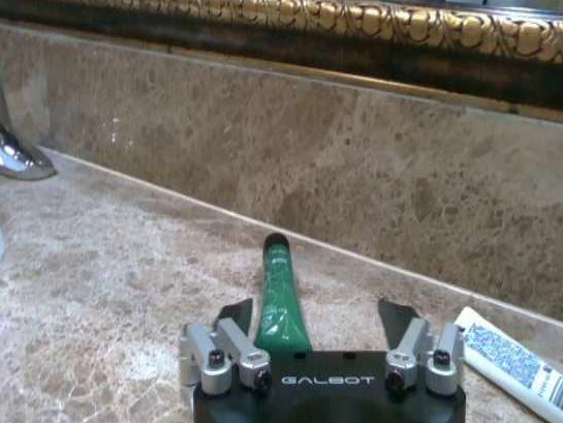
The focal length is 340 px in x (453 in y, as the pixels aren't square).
Estimate depth: the green tube at (276, 295).
9.4 inches.
What distance is the stone backsplash at (307, 156) from the camera at?
13.2 inches.
If you measured straight from the green tube at (276, 295) to the point at (200, 233) with a ruler, what would you get?
5.1 inches.
Estimate depth: the point at (200, 233).
13.4 inches.
